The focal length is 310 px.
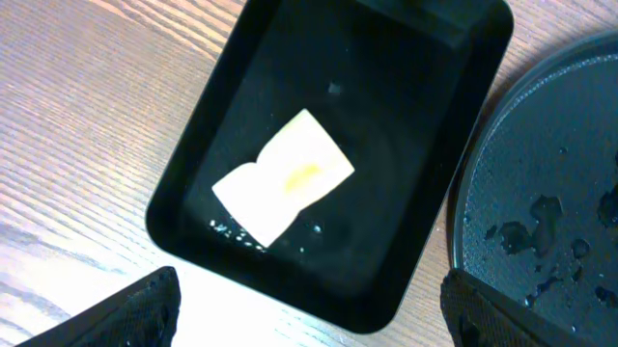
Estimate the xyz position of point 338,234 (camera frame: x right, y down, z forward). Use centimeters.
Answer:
(2.2, 5.0, 25.8)

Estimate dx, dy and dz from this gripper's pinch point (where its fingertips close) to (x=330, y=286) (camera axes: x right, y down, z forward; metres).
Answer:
(0.017, 0.058, 0.161)

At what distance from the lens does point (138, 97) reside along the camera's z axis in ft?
0.83

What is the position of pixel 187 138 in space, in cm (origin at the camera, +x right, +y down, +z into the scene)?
(-8.7, -2.5, 22.0)

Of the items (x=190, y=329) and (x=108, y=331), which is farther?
(x=190, y=329)

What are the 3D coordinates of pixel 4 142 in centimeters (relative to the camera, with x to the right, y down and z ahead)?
(-24.2, -2.5, 24.5)

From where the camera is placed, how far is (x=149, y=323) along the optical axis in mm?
77

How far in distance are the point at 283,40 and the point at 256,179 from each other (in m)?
0.12

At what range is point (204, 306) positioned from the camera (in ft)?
0.82

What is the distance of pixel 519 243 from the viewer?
266mm

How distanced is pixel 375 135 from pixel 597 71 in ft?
0.69

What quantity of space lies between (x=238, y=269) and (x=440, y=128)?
20.0cm

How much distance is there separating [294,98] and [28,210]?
0.748 feet

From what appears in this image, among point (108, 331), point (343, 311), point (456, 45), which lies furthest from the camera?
point (456, 45)

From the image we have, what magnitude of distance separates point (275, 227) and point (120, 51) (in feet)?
0.63

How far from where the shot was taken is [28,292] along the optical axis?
24.2cm

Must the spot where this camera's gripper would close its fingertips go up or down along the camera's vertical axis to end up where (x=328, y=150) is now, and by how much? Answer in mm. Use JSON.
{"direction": "up", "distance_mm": 50}

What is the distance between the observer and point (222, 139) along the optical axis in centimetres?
25.5

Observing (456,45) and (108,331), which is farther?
(456,45)

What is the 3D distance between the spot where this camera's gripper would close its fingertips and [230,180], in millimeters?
142

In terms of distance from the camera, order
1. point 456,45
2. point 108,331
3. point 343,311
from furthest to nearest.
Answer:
point 456,45 → point 343,311 → point 108,331

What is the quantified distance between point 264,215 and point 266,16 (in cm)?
16.2

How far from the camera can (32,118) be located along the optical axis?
246 mm

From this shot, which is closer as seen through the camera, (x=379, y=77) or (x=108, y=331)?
(x=108, y=331)

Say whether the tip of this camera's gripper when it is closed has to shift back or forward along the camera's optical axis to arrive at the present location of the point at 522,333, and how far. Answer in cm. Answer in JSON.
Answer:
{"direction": "back", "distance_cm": 3.2}

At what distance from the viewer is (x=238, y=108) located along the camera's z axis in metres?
0.26

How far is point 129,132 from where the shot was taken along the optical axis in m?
0.25
